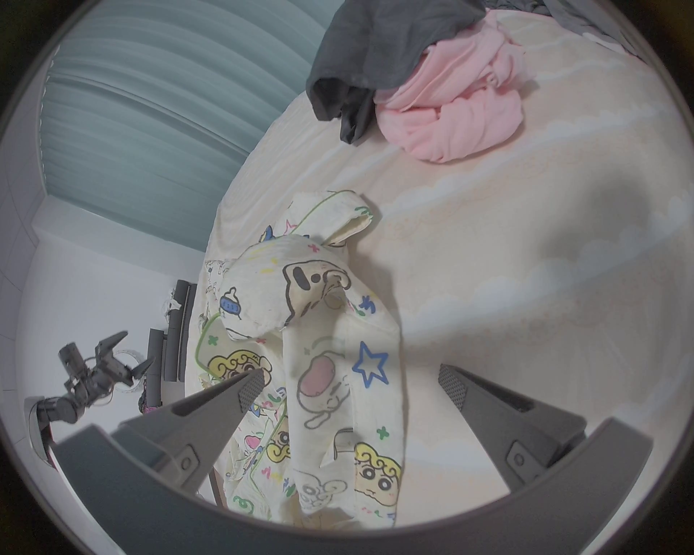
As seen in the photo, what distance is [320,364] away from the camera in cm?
10.3

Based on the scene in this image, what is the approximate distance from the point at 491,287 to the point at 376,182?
0.391ft

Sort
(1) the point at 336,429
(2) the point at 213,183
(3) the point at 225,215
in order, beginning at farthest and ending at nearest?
(2) the point at 213,183 → (3) the point at 225,215 → (1) the point at 336,429

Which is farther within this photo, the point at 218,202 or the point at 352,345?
the point at 218,202

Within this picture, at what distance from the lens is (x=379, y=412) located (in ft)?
0.307

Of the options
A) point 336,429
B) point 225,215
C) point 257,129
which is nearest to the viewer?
point 336,429

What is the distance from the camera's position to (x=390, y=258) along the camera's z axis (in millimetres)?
118

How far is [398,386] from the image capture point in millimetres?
92

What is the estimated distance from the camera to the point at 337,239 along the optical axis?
0.434 ft

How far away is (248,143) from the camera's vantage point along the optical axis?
42.61 inches

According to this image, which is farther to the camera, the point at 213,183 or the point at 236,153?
the point at 213,183

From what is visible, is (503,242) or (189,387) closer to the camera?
(503,242)

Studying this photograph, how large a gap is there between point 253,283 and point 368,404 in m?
0.097

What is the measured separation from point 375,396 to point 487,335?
0.070 m

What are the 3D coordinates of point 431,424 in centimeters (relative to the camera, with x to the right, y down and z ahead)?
(4.3, 7.5, 7.5)

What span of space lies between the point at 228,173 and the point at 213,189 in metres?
0.246

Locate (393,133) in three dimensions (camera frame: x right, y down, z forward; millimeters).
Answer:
(37, -114, 123)

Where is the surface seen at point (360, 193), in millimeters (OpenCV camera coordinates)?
(13, -74, 155)

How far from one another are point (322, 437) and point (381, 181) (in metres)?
0.188

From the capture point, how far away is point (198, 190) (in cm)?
132.0

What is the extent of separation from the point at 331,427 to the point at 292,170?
350mm

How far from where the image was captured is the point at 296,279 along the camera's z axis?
9.2cm

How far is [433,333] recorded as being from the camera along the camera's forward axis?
89mm
